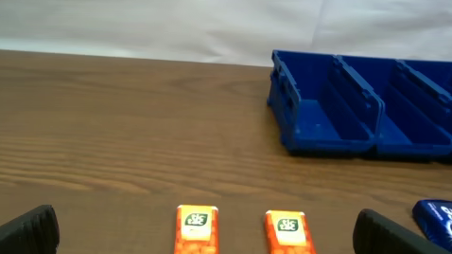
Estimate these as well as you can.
### how far left right up down to get on the small orange plastic mint box at 197,242
Don't use digits.
Left: one centimetre and down: fourteen centimetres

### In image terms, is the blue three-compartment plastic tray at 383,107 left of the end effector? Reply YES or NO.
NO

### If the hand keeps moving straight where it points, how far until the fingertips are level with the small orange plastic mint box at 197,242? Don't use digits.
Eleven centimetres

### How far ahead of the fingertips is the blue three-compartment plastic tray, measured along the gripper's pointing direction? Don't use digits.
Twenty-six centimetres

